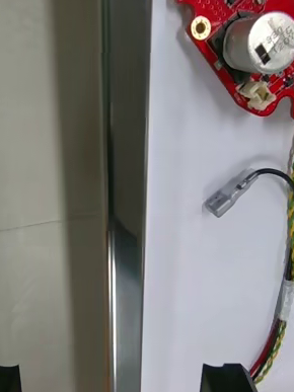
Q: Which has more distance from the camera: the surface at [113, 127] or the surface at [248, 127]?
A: surface at [248, 127]
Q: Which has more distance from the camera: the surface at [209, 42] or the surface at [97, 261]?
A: surface at [97, 261]
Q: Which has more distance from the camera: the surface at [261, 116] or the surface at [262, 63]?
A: surface at [261, 116]
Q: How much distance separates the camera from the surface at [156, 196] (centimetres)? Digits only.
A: 14.9
